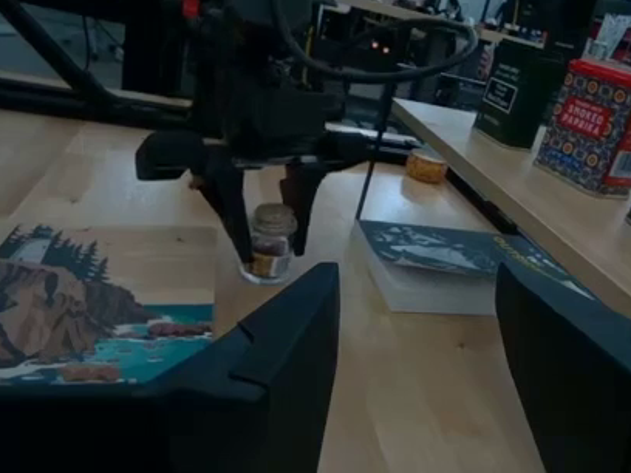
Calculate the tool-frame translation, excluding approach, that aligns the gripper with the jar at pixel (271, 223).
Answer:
left by 92 millimeters, then down by 108 millimeters
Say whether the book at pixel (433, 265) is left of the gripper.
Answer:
nope
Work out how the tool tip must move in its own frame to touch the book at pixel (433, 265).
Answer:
right by 46 millimeters, then down by 166 millimeters, then forward by 317 millimeters
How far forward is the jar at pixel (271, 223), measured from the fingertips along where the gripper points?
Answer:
278 millimeters
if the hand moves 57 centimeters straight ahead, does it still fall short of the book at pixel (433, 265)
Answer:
nope
